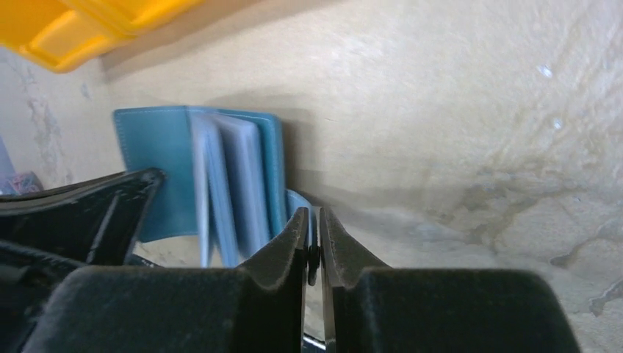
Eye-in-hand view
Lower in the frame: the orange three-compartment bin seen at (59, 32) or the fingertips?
the fingertips
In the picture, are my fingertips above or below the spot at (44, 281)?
above
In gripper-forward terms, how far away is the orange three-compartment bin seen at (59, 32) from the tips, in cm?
approximately 12.2cm
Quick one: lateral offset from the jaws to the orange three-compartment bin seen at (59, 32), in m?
0.166m left
